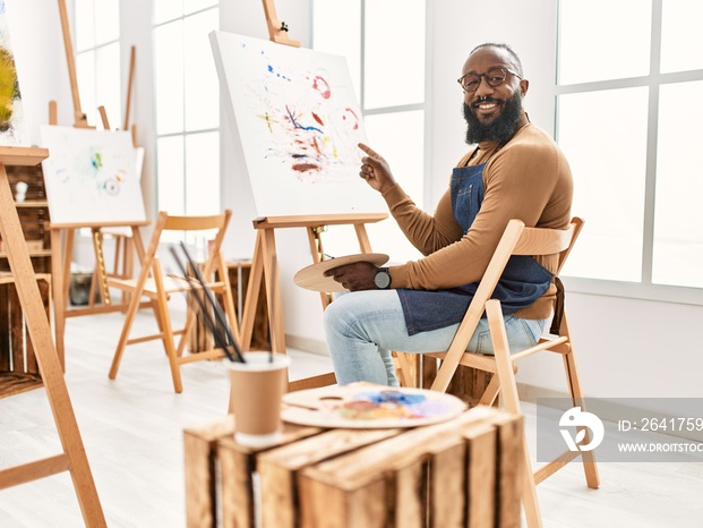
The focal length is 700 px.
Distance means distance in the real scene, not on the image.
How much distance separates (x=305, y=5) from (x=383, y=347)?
2722 mm

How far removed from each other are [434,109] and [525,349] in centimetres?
167

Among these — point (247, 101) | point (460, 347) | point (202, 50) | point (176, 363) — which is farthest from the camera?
point (202, 50)

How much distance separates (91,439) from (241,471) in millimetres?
1761

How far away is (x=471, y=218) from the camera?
2.08 m

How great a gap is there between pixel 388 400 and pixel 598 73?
200 cm

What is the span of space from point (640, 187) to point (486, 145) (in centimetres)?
85

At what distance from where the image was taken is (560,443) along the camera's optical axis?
8.21 ft

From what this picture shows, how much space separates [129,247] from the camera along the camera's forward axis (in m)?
5.20

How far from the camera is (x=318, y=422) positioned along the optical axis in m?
1.13

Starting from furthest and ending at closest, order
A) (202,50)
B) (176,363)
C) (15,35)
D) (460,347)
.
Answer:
(15,35), (202,50), (176,363), (460,347)

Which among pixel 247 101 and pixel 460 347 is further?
pixel 247 101

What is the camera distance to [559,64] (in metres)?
2.82

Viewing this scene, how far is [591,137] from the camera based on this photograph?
2767 millimetres

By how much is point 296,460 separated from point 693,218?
6.78 ft

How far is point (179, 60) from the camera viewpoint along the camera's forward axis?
499 cm

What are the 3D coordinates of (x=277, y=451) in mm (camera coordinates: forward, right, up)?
(1013, -106, -270)

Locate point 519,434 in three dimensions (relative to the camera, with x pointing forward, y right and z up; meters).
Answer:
(1.15, 0.28, -0.28)

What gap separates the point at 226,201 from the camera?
4.56m

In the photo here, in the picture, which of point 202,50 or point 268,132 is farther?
point 202,50

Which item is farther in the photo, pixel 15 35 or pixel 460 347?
pixel 15 35

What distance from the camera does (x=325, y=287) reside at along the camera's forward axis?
2009 mm

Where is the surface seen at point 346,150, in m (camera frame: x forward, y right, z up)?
(2.59, -0.02, 0.42)
